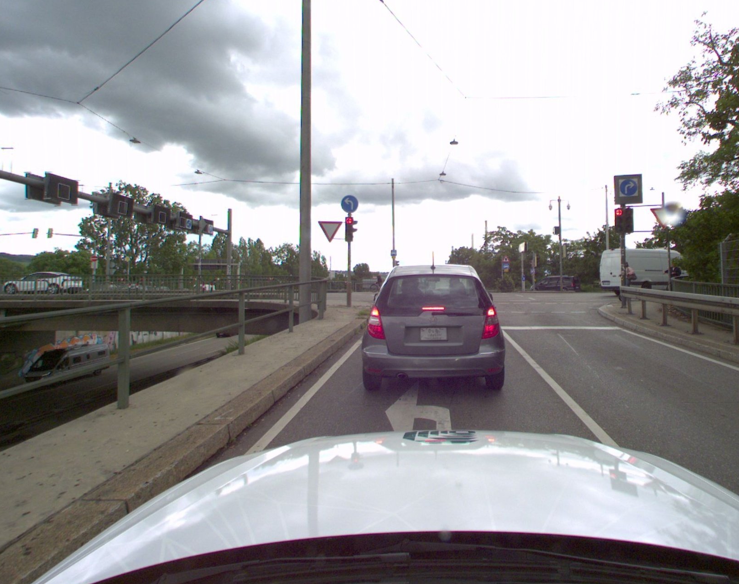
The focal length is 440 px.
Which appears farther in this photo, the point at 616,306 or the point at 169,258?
the point at 169,258

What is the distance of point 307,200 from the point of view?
12003 mm

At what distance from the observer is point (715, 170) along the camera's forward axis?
16.4 m

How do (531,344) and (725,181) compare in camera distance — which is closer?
(531,344)

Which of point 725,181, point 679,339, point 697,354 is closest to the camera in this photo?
point 697,354

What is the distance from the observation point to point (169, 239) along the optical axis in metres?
83.0

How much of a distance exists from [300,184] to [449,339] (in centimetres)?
801

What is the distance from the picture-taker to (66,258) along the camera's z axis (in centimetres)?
6677

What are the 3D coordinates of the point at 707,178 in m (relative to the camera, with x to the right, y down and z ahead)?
(14.28, -4.69, 16.52)

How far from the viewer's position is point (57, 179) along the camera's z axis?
24.1m

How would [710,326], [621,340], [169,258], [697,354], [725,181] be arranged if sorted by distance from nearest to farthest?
[697,354], [621,340], [710,326], [725,181], [169,258]

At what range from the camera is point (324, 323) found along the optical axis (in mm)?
10941

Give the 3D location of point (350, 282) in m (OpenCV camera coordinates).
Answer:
(-1.41, -0.97, 41.89)

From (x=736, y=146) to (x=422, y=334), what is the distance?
17.5m

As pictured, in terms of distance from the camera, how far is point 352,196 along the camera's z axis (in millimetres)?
15598

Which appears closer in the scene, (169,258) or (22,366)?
(22,366)

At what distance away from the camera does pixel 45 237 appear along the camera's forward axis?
4977cm

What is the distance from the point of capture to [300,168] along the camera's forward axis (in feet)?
39.5

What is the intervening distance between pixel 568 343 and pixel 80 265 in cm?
7234

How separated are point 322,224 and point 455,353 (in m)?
11.1

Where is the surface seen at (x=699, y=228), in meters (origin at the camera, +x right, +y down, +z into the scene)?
(10.75, -2.00, 12.85)

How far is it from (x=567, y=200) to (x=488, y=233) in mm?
47701

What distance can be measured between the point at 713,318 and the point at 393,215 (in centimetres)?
3853
